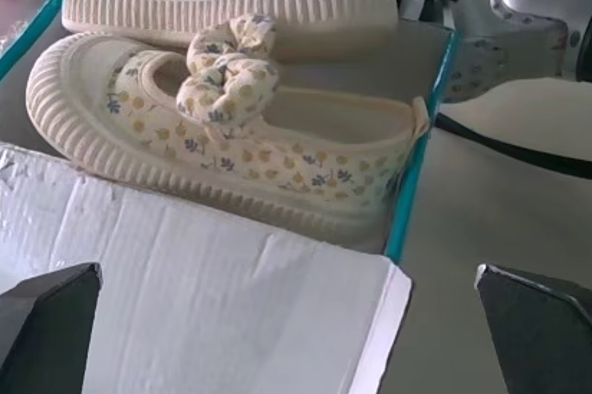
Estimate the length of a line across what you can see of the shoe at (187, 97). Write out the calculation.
True size ≈ 14.9 cm
Edge pixels: (41, 56), (406, 160)
Size in the image = sqrt((406 - 41)^2 + (160 - 56)^2) = 380 px
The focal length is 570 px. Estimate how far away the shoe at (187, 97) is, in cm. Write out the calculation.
Distance = focal length * true size / size in the image = 570 * 14.9 / 380 = 22.4 cm
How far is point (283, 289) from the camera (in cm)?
21.3
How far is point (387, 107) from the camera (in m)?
0.22
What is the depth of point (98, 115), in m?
0.22
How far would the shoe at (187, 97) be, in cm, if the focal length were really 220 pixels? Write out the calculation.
Distance = focal length * true size / size in the image = 220 * 14.9 / 380 = 8.6 cm
